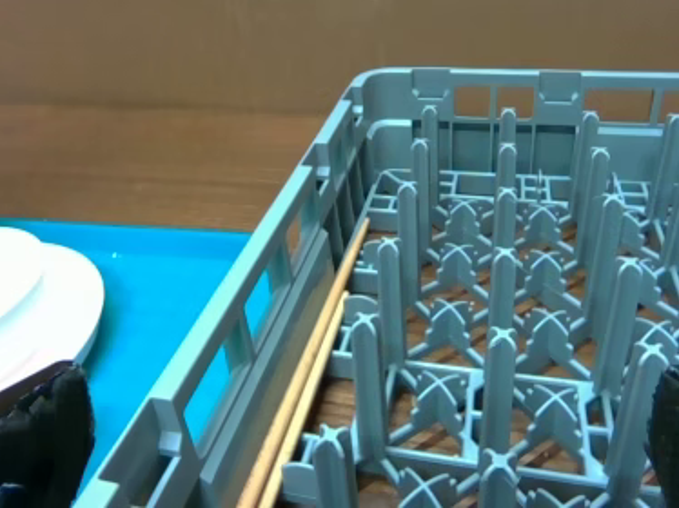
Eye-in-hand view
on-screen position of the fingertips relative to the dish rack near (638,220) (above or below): below
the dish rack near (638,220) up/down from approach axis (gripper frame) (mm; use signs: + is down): 132
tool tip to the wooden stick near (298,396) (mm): 203
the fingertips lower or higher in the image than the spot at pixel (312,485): higher
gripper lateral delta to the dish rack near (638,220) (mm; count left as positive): -192
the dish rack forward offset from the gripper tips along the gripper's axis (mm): 303
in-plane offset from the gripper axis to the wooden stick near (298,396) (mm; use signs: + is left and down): (35, 142)
